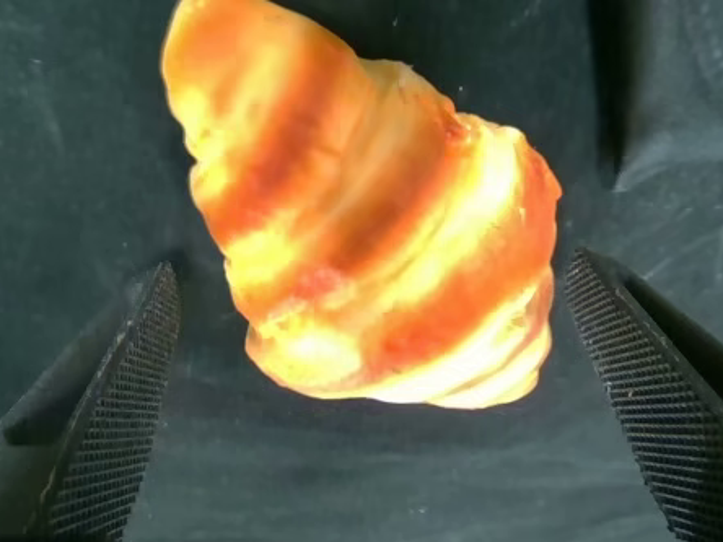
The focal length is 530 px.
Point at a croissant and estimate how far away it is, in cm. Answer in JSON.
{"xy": [365, 212], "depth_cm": 9.9}
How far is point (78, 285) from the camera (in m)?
0.14
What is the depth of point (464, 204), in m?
0.10
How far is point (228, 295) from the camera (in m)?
0.15
